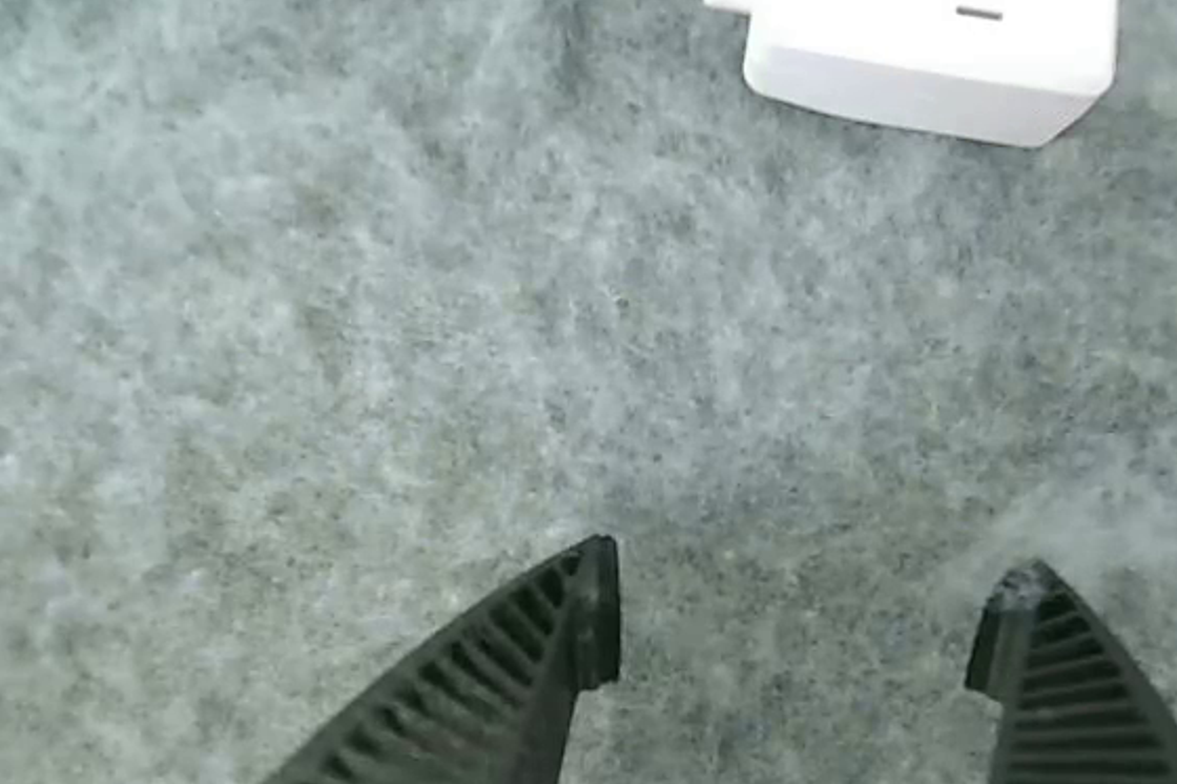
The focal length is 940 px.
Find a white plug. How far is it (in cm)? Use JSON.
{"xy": [967, 26], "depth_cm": 12.5}
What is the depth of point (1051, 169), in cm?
14.6
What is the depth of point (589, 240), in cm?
14.0
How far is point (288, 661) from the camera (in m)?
0.132
